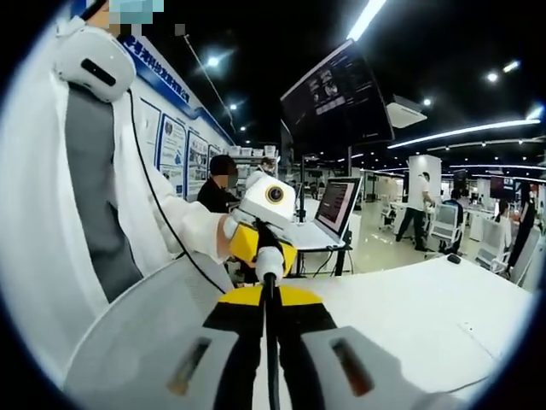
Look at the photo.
Camera distance of pixel (x=295, y=119)?
0.827 m
Which is closer: pixel (x=124, y=194), pixel (x=337, y=57)?
pixel (x=124, y=194)
Is pixel (x=300, y=122) at less than 1 m from the camera? Return a boolean.
true
What's the range from the camera to pixel (x=382, y=207)?
3.961 m
Check if pixel (x=169, y=101) is closer to camera than pixel (x=331, y=190). Return a boolean.
false
